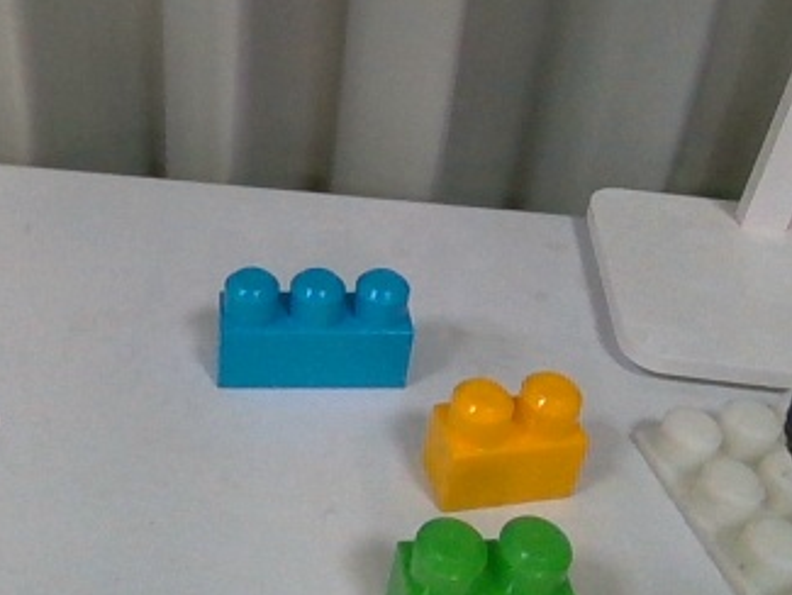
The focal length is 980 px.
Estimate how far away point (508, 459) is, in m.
0.42
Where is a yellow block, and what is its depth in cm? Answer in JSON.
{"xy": [508, 442], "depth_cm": 42.5}
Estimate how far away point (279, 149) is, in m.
0.74
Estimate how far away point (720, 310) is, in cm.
56.2
